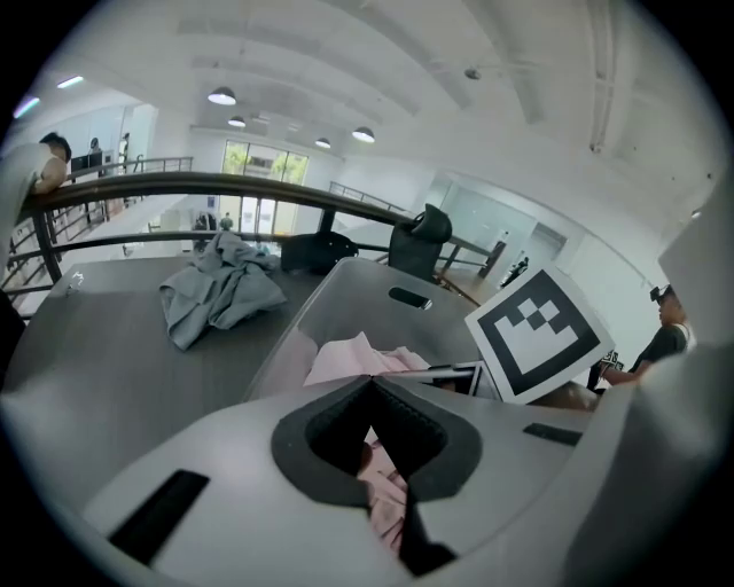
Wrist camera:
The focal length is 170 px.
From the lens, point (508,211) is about 3.06 m away.
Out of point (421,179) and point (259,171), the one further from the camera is point (259,171).
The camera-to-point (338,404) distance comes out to 0.07 m.
